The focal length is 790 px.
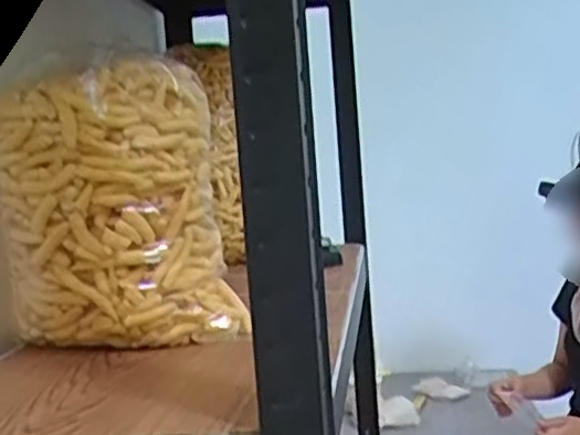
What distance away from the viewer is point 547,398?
1524 mm

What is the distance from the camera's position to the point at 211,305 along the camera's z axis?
0.65m

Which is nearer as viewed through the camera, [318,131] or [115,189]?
[115,189]

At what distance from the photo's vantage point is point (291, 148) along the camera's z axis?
0.42 m

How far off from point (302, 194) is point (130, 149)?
23.2cm

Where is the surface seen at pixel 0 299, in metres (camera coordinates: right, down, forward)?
(-0.246, 0.070, 0.679)

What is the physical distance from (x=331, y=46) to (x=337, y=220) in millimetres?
253

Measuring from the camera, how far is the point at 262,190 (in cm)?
42.6

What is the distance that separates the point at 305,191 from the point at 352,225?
28.88 inches

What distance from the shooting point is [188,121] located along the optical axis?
0.65 m

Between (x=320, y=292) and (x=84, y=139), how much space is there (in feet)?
0.83

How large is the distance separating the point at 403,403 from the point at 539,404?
31.3 cm

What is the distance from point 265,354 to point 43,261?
26.5 cm

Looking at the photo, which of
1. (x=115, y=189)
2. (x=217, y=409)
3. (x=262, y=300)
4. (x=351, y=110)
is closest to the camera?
(x=262, y=300)

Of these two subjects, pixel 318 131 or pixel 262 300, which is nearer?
pixel 262 300

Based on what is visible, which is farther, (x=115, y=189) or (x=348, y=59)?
(x=348, y=59)

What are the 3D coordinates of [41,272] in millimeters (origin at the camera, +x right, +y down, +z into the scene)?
(-195, 43, 626)

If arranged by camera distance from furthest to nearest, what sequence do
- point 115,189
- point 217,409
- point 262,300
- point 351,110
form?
point 351,110 → point 115,189 → point 217,409 → point 262,300

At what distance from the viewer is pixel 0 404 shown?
1.707 ft

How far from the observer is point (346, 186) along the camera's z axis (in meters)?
1.14

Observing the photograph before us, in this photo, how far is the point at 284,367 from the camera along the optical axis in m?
0.43

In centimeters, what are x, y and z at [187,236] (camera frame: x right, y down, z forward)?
(-8.3, 1.6, 64.5)

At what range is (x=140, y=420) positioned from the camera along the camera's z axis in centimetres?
46.8
